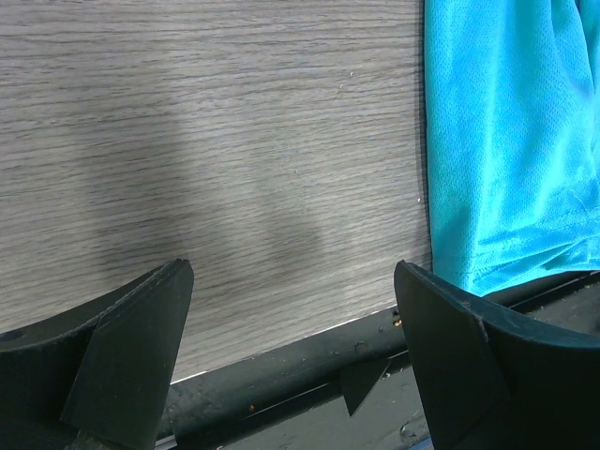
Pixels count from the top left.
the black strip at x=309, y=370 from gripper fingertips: 0.09m
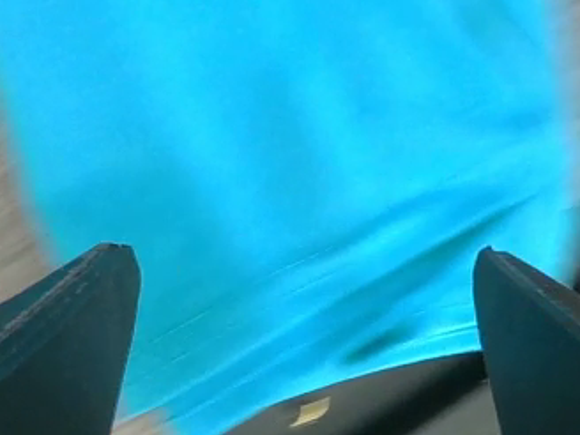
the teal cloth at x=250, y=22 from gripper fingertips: 0.09m
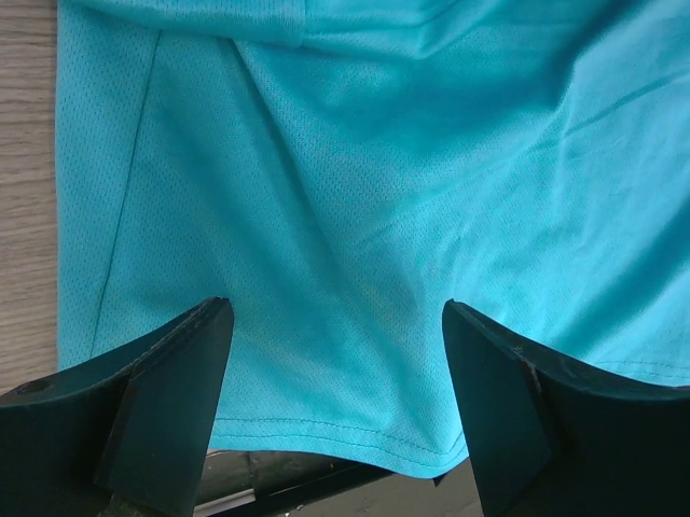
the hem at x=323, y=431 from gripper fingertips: 0.07m
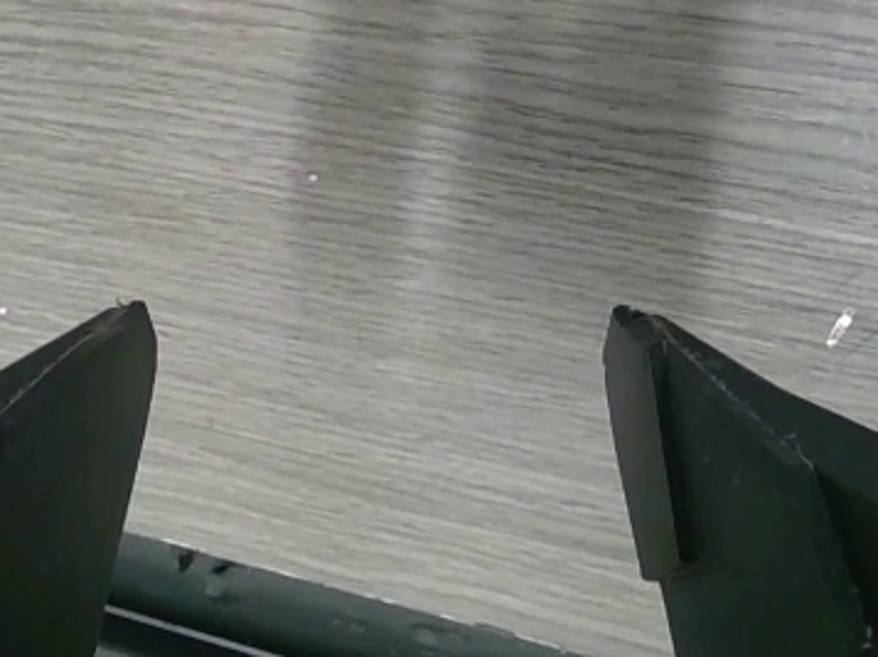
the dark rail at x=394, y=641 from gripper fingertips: 0.15m
